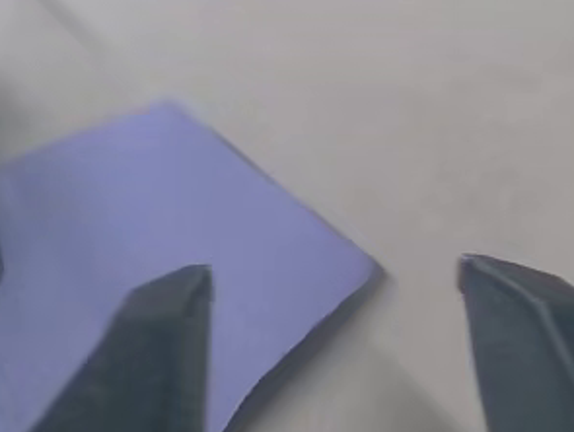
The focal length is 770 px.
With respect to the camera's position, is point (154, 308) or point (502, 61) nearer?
point (154, 308)

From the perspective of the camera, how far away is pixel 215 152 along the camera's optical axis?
182 mm

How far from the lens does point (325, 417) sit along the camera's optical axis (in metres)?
0.136

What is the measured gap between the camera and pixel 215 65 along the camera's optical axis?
205 millimetres

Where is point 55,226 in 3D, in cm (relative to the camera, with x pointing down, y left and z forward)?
(0.3, 5.9, 19.3)

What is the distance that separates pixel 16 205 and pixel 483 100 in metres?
0.124

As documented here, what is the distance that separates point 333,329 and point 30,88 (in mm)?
145

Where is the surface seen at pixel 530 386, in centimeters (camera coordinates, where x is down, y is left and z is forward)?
(1.7, -2.4, 7.7)

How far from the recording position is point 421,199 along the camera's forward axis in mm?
154

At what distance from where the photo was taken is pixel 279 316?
0.149 metres

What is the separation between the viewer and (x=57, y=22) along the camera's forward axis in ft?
0.841

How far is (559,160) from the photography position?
5.76 inches

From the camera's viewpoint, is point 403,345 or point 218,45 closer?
point 403,345

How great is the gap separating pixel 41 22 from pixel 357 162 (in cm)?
14.8

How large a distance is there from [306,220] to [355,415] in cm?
4.4

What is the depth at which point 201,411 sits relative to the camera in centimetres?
8.3

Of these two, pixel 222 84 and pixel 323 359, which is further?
pixel 222 84

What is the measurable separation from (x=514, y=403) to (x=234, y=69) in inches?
5.46

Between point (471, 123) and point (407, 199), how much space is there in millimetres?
22

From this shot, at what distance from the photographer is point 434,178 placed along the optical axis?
156 millimetres

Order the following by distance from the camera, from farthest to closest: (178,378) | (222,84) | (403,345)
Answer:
(222,84) > (403,345) > (178,378)

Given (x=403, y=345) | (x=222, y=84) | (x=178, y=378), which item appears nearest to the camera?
(x=178, y=378)

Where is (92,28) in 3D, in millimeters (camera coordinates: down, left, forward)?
(-61, 63, 245)
